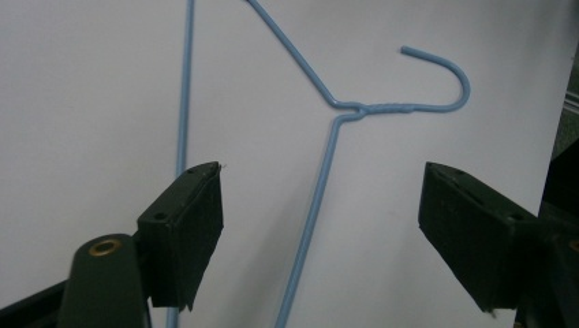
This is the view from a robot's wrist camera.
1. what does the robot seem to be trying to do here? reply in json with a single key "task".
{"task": "probably picking up the blue wire hanger"}
2. The hook at <466, 86> is how far from the spot at <549, 145> (cm)? Use a full sentence.
The 3D distance between the spot at <549, 145> and the hook at <466, 86> comes to 6.3 cm.
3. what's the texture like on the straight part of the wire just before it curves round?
it looks twisted, with the wire wound around itself in a spiral.
4. What distance separates the spot at <47, 28> from the spot at <378, 241> (cm)? Use a full sentence.
A string stretched from the spot at <47, 28> to the spot at <378, 241> would measure 28.2 cm.
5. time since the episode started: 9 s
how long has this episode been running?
9 seconds
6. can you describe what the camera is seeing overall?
a blue wire clothes hanger is lying on a plain white surface, with its curved end towards the upper right. two dark gripper fingers reach in from the lower left and lower right. a bit of darker background shows past the edge of the surface on the right.
